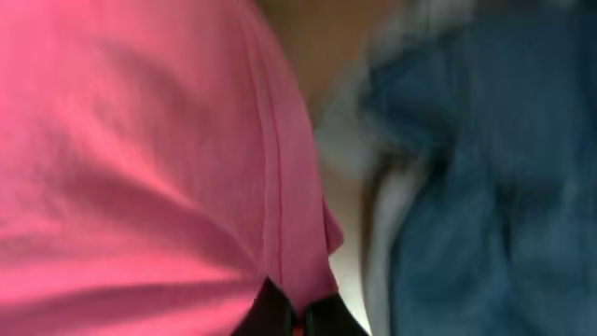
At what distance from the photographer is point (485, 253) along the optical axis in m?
0.348

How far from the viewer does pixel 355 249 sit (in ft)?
1.215

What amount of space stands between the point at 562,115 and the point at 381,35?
0.214 m

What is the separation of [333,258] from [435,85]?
22.9 centimetres

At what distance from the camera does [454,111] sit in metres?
0.318

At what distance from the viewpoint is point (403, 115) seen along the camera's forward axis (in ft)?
1.064

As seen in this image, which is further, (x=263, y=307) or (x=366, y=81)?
(x=366, y=81)

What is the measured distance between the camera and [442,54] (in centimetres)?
31.4

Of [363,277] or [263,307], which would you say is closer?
[263,307]

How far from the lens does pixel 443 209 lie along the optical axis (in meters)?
0.332

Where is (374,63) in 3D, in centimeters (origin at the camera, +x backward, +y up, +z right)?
(-32.5, 11.2, 8.5)

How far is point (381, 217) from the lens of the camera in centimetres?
32.0

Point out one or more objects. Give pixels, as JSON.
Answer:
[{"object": "shirt", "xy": [140, 160]}]

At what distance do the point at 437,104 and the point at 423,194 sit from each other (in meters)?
0.097

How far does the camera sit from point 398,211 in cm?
32.5

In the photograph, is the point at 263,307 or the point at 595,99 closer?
the point at 263,307

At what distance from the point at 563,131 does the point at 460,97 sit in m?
0.124

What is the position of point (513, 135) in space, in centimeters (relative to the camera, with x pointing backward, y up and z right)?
(-32.7, 3.4, 23.7)
